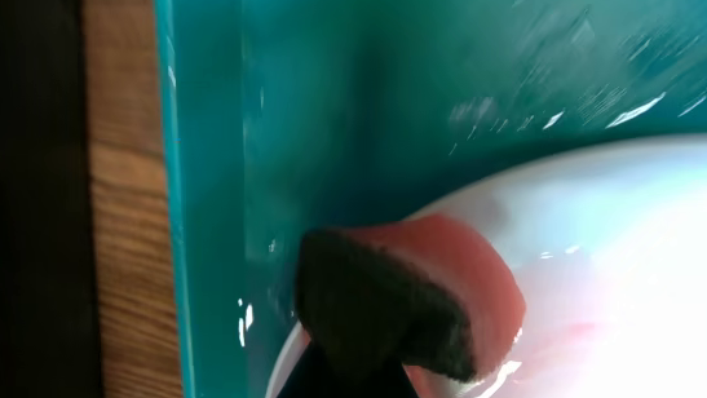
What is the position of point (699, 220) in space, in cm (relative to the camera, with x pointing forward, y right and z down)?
(9.5, 7.9, 0.5)

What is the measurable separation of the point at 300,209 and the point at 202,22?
53mm

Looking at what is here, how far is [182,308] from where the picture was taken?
5.11 inches

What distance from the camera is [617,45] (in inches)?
3.65

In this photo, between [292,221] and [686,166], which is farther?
[292,221]

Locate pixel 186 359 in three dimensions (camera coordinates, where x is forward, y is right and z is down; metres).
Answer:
(0.136, -0.055, 0.053)

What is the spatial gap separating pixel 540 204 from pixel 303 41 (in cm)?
7.0

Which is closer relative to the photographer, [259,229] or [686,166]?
[686,166]

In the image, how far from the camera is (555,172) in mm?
98

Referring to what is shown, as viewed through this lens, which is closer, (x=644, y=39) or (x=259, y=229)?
(x=644, y=39)

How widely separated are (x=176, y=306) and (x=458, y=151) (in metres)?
0.098

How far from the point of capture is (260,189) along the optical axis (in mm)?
116

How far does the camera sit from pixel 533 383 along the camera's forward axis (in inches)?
4.52

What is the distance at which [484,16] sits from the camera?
9.6 centimetres

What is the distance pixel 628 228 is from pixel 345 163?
0.229ft

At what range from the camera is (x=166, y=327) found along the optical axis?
138 millimetres

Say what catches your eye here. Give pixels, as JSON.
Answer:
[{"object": "sponge", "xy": [418, 295]}]

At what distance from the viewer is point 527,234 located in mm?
104
